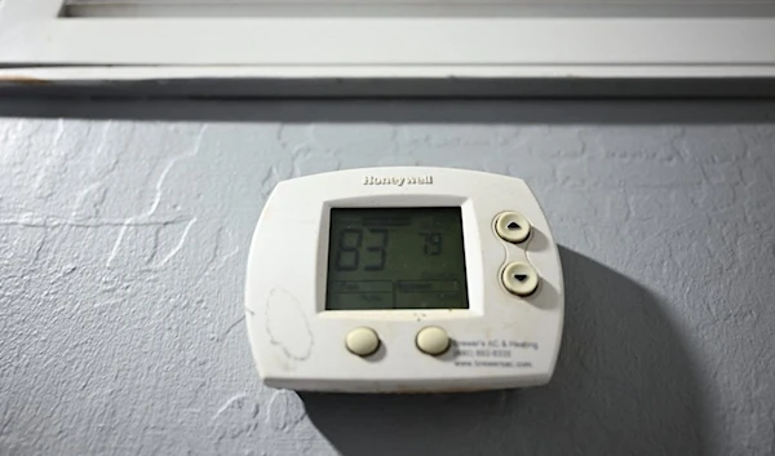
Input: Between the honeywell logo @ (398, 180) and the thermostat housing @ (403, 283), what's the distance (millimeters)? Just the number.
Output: 44
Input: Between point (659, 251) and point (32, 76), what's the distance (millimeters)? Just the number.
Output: 289
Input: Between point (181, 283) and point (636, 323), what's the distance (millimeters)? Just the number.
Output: 185
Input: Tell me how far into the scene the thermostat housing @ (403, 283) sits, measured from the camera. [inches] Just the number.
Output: 13.5
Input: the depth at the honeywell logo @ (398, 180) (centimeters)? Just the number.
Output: 36.0
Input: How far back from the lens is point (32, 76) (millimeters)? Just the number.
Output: 410
